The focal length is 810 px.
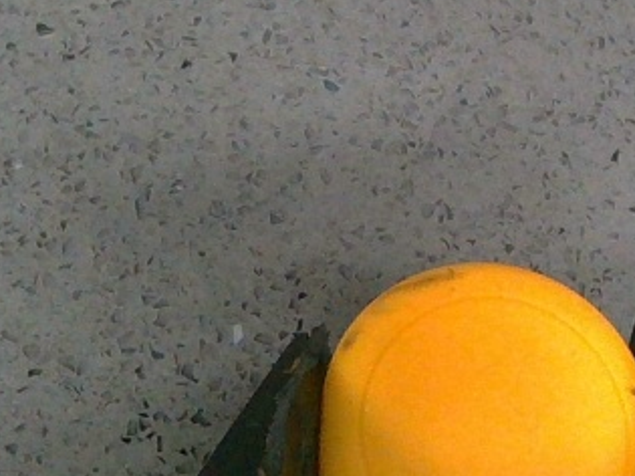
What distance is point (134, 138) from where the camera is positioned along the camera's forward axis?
0.548ft

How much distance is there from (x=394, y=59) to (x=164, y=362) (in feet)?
0.27

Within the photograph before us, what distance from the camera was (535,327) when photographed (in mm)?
88

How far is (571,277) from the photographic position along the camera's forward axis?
0.555 feet

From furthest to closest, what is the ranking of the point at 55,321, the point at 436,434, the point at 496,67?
the point at 496,67, the point at 55,321, the point at 436,434

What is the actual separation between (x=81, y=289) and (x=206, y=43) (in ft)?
0.20

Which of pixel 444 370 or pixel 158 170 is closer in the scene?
pixel 444 370

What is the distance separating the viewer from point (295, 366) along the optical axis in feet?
0.29

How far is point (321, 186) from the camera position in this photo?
6.67 inches

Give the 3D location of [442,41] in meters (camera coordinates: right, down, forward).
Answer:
(0.030, -0.046, 0.186)

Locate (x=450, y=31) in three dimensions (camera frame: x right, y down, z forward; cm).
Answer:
(3.2, -4.9, 18.7)

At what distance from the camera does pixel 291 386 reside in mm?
84

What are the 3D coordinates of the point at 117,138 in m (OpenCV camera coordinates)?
(-0.040, -0.020, 0.167)

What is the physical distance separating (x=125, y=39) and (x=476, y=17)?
8.2 cm

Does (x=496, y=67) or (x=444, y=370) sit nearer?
(x=444, y=370)

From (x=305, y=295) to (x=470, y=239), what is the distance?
0.04m

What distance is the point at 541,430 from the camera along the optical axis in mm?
83

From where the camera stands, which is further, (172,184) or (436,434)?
(172,184)

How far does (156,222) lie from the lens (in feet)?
0.53

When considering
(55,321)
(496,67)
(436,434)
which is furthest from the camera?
(496,67)

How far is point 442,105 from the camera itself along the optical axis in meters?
0.18

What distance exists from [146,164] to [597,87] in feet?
0.35
